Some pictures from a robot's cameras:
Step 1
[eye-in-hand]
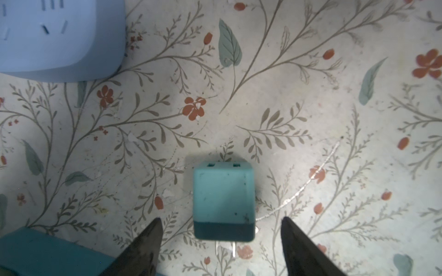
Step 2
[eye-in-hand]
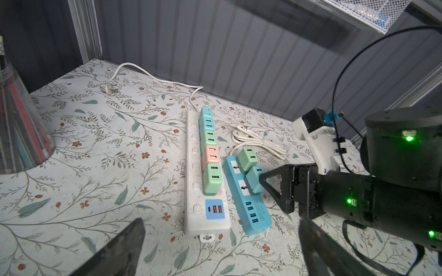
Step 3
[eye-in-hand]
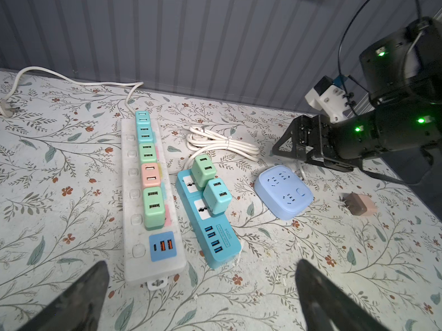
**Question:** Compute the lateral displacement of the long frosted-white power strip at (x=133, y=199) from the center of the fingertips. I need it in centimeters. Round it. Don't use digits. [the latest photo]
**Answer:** Ten centimetres left.

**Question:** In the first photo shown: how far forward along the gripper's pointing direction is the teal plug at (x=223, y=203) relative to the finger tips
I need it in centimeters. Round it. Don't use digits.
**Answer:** One centimetre.

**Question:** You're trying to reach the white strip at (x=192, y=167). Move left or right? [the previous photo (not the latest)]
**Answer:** Left.

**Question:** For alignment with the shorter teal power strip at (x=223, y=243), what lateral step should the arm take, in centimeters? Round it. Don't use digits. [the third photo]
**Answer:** Three centimetres right.

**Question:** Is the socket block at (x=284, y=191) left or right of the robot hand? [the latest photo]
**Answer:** Right.

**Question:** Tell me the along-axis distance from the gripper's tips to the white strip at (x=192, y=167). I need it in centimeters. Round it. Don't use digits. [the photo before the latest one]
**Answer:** Twenty centimetres.

